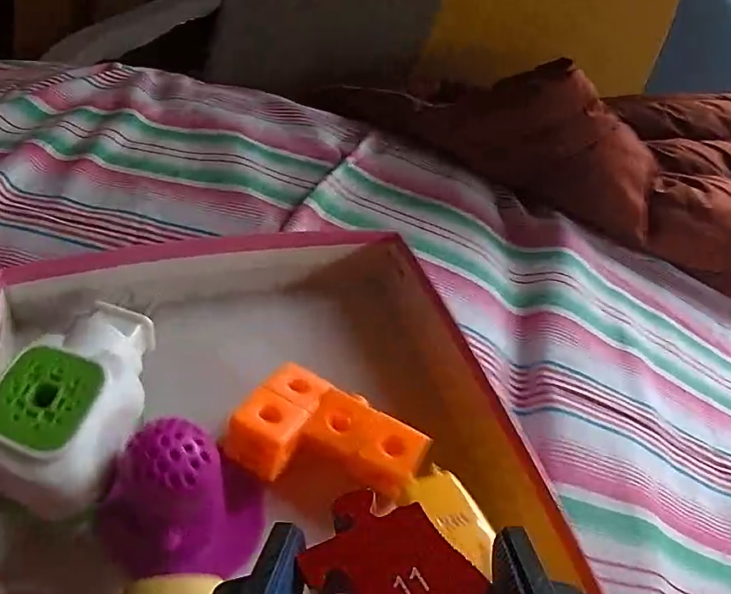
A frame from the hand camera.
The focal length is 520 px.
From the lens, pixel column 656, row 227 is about 14 in away.
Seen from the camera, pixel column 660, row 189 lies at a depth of 15 in.
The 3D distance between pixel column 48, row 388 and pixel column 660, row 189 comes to 17 in.
